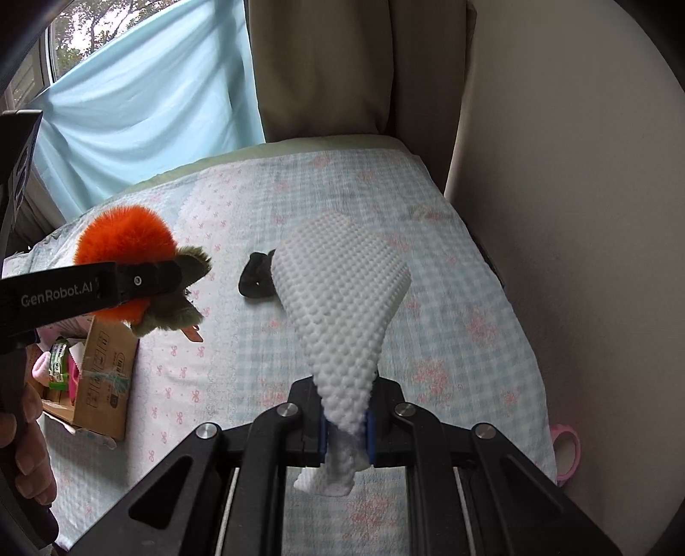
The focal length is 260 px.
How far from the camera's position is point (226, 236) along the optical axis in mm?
418

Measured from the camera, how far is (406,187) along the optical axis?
46.4cm

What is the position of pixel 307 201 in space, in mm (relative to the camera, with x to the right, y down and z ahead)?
(-64, -167, 455)

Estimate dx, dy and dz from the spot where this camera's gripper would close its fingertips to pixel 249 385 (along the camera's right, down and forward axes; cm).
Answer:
(-10.8, 7.0, 14.7)

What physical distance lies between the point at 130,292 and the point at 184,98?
3.172 ft

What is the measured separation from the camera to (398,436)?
2.70 inches

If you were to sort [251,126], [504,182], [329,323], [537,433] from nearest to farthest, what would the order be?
[329,323] < [537,433] < [504,182] < [251,126]

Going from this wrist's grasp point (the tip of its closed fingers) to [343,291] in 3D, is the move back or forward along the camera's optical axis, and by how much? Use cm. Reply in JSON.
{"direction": "back", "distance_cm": 2.6}

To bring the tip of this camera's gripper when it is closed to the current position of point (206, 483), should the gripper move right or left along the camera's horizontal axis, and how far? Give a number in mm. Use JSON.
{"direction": "left", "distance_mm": 34}

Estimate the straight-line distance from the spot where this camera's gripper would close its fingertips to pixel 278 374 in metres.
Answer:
0.18

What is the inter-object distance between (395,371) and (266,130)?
0.75m

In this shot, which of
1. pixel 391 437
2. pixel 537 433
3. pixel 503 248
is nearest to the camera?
pixel 391 437

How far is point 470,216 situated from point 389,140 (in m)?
0.31

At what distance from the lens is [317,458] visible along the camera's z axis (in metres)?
0.06

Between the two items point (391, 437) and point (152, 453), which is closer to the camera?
point (391, 437)

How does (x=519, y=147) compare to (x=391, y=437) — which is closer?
(x=391, y=437)

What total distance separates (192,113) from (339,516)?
1.13 metres

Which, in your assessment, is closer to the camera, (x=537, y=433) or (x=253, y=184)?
(x=537, y=433)

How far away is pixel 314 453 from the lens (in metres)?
0.06

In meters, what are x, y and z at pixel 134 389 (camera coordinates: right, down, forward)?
(-0.301, 0.139, 0.270)

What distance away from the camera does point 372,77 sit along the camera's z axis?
19.40 inches

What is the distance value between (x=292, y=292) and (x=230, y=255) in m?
0.34

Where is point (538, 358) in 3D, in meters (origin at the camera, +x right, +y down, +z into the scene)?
(0.404, 0.134, 0.420)

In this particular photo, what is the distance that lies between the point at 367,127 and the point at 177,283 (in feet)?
2.31

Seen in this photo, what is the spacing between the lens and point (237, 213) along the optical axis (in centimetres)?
45.1

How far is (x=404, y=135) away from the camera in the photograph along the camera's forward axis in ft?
2.11

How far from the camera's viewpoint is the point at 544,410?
0.21 m
